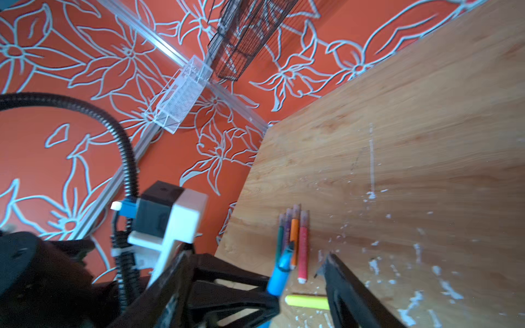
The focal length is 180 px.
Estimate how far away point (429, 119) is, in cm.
30.9
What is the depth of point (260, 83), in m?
0.77
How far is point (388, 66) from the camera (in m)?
0.46
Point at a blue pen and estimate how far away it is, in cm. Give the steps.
Pixel: (277, 281)
Edges: (272, 294), (294, 242)
Apparent size = sqrt((294 - 272)^2 + (294 - 242)^2) = 56 px
Physical size ≈ 4.8 cm
Distance = focal length * physical size / apparent size = 180 * 4.8 / 56 = 15.4 cm
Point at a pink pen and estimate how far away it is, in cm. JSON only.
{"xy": [305, 213], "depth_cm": 42.6}
